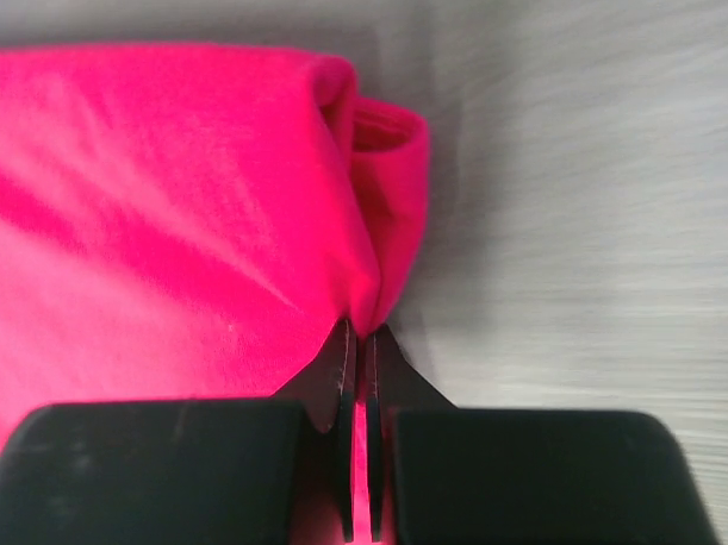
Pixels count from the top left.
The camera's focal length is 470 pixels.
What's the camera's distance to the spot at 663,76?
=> approx. 96 millimeters
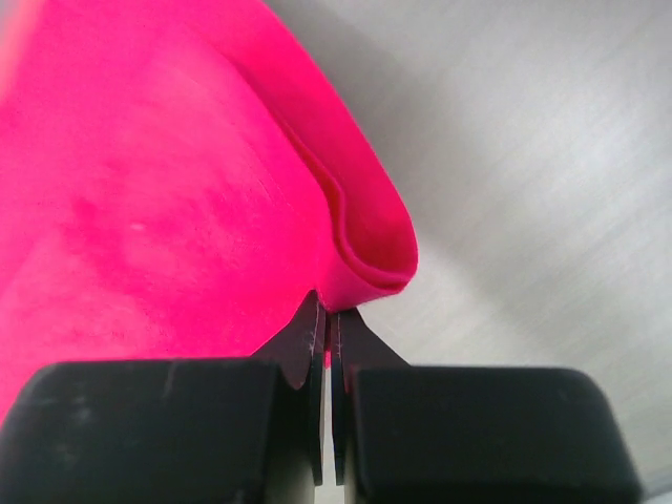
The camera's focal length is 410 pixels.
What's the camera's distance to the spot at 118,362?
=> approx. 34 millimeters
